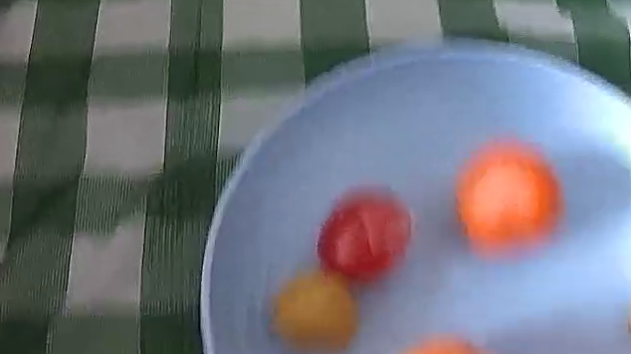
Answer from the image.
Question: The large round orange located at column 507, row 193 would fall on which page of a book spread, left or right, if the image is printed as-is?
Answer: right

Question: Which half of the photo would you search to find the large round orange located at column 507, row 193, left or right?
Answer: right

